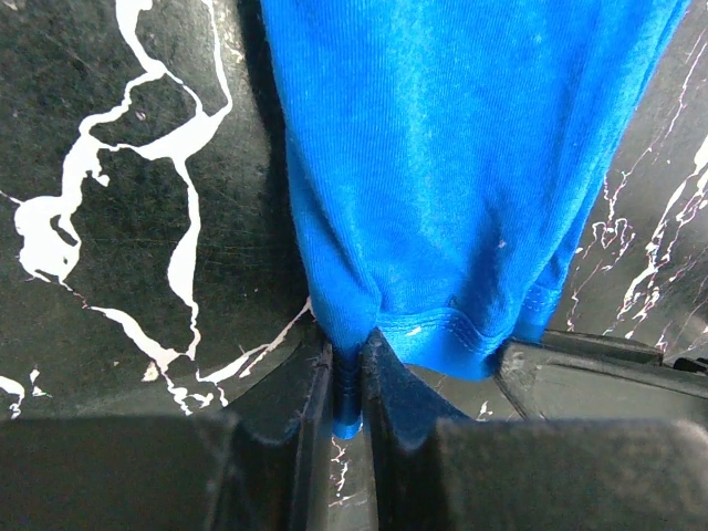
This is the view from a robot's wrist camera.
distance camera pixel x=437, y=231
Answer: Approx. 13cm
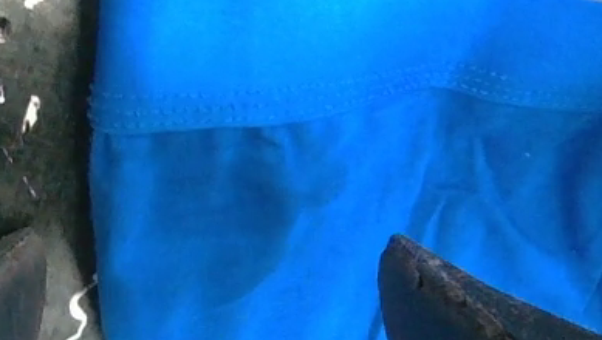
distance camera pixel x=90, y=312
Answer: Approx. 16cm
